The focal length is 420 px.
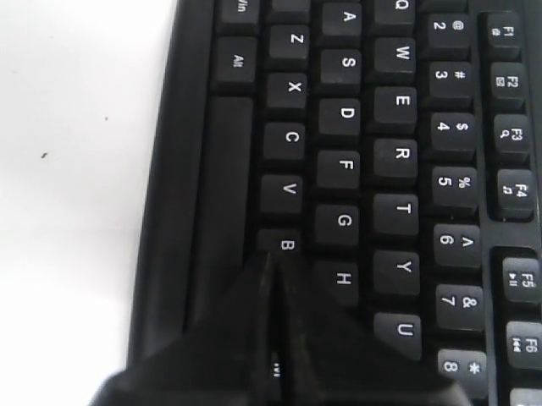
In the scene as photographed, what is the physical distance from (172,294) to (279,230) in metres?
0.042

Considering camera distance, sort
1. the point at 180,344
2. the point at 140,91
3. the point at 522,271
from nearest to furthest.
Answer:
1. the point at 180,344
2. the point at 522,271
3. the point at 140,91

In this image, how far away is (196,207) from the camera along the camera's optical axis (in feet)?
0.481

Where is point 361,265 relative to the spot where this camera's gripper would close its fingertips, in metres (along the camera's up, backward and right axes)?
(0.008, -0.017, 0.028)

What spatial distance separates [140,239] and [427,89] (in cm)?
11.6

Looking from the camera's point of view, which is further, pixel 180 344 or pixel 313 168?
pixel 313 168

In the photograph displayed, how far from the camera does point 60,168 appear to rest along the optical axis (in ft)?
0.556

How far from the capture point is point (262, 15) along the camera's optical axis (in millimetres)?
159

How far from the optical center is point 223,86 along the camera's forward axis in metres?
0.154

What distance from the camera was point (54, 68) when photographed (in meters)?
0.179

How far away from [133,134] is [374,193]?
0.099 metres

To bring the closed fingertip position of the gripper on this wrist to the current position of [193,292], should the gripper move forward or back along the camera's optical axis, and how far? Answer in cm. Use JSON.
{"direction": "forward", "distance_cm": 1.9}

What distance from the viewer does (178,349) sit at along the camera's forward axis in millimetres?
66

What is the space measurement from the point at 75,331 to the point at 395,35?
16.1 centimetres

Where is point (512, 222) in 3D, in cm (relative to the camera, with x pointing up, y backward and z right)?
(-1.2, -13.8, 7.9)

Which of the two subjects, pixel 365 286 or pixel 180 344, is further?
pixel 365 286

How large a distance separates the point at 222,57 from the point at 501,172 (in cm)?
10.5

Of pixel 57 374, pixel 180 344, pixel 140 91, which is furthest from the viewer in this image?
pixel 140 91

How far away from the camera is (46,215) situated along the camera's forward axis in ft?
0.544

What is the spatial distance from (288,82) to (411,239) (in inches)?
2.73

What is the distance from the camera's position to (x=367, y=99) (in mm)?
149

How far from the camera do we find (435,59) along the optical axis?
151 millimetres

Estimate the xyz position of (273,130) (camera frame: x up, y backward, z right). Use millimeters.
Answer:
(20, -147, 1)

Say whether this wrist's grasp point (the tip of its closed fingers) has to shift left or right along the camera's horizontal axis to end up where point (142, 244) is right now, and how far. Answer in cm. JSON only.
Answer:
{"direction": "left", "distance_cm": 4.7}

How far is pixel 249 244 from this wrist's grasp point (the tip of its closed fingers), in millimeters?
27

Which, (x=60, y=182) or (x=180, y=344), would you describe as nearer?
(x=180, y=344)

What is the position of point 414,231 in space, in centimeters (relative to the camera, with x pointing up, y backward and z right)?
(-1.5, -13.6, 4.7)
